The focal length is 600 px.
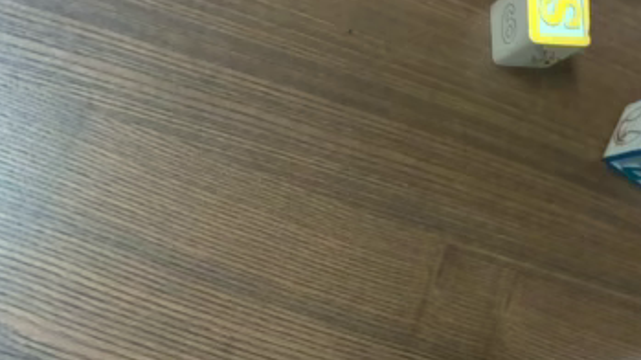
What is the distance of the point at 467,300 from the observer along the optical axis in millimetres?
268

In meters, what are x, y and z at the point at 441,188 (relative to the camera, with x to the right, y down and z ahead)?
(0.054, 0.004, 0.273)

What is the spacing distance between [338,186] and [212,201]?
5.5 cm

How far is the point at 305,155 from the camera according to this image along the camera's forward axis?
0.261 metres

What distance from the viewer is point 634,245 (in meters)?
0.293

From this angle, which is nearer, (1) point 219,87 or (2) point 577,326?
(1) point 219,87

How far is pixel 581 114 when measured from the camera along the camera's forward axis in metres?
0.296

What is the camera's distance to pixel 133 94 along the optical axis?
247 mm

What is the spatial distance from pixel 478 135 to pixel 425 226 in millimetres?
51

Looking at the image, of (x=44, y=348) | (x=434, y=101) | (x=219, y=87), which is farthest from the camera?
(x=434, y=101)

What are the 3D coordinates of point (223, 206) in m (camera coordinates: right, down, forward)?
(-0.041, 0.011, 0.249)

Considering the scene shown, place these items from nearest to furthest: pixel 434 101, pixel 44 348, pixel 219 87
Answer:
1. pixel 44 348
2. pixel 219 87
3. pixel 434 101

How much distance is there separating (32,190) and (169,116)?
0.204 ft

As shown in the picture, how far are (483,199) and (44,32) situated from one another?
0.203m

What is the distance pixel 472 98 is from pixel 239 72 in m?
0.109

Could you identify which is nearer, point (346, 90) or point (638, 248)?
point (346, 90)

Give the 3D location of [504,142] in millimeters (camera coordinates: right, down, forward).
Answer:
(85, -17, 284)

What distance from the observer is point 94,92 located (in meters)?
0.243

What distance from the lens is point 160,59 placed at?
252 mm

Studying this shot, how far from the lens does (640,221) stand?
0.295 m

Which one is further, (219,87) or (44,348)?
(219,87)

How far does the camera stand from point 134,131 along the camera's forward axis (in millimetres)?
245

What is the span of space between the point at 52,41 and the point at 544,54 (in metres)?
0.212
